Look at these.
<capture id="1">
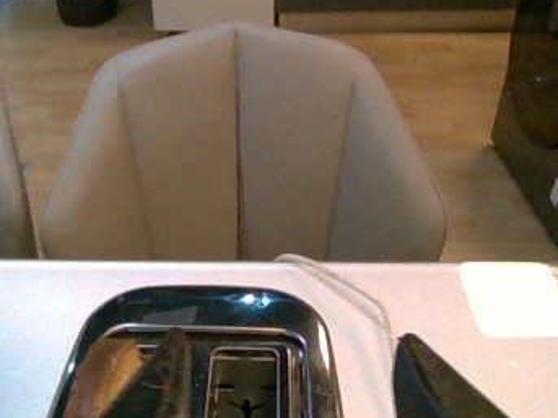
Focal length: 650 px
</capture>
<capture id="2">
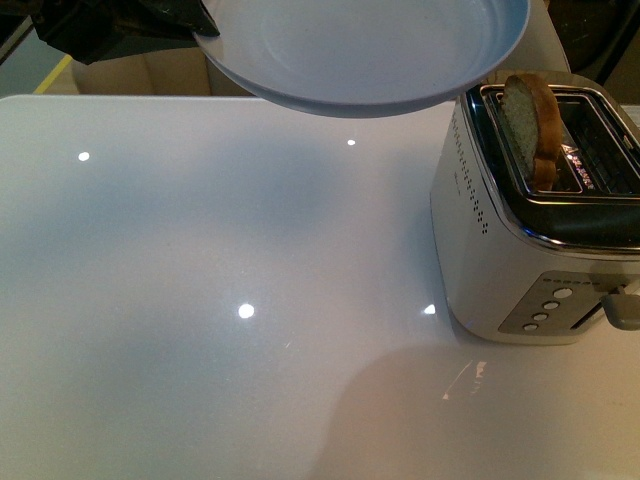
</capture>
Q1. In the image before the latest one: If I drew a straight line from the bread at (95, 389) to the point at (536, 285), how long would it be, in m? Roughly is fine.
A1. 0.54 m

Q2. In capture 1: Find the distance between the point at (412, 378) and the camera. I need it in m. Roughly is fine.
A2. 0.09 m

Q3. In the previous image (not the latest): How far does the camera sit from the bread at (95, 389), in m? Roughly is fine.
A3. 0.28 m

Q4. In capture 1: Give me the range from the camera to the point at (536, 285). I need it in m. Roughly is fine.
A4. 0.69 m

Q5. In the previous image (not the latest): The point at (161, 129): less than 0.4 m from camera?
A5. no

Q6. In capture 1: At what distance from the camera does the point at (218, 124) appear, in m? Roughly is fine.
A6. 0.85 m

